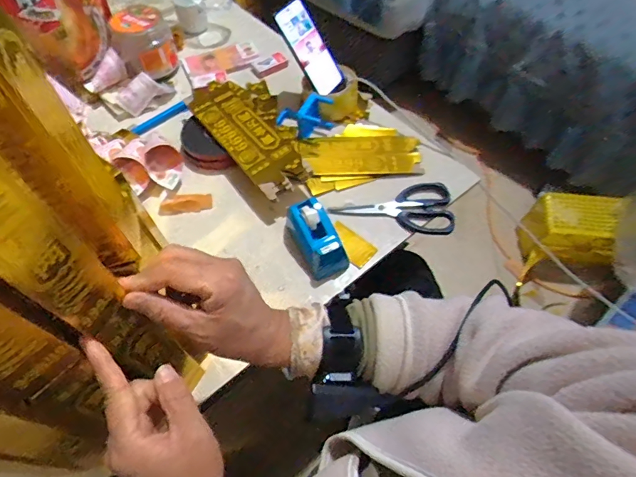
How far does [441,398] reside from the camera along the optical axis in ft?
1.360

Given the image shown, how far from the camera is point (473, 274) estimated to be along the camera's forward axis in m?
1.207

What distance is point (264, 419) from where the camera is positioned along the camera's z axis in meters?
0.815

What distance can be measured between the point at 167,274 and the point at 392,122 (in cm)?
57.8

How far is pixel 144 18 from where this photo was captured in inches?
29.91

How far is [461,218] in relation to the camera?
1.144m

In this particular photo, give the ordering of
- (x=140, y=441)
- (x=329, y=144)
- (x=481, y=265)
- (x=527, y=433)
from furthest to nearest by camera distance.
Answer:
(x=481, y=265) → (x=329, y=144) → (x=140, y=441) → (x=527, y=433)

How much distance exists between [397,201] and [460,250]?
2.007 feet

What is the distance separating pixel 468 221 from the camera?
1142 mm

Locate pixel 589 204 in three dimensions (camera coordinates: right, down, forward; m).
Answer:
(0.688, -0.086, 1.070)

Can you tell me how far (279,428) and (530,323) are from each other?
0.598 metres

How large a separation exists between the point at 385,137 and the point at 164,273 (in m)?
0.496

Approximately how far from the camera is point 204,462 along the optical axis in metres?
0.306

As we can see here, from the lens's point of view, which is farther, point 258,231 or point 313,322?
point 258,231

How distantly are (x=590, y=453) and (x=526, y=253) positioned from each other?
103.4 cm

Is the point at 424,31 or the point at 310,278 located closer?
the point at 310,278

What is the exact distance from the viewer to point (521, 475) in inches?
9.03

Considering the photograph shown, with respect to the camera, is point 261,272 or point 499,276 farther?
point 499,276

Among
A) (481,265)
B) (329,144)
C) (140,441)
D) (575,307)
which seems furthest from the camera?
(481,265)

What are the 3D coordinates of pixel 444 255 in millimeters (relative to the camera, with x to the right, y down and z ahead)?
(360, 48, 1203)

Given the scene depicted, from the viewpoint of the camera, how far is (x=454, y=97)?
1.504 meters

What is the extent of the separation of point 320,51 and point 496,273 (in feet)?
2.630

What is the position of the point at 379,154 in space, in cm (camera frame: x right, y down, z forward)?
(10.4, -14.1, 70.5)
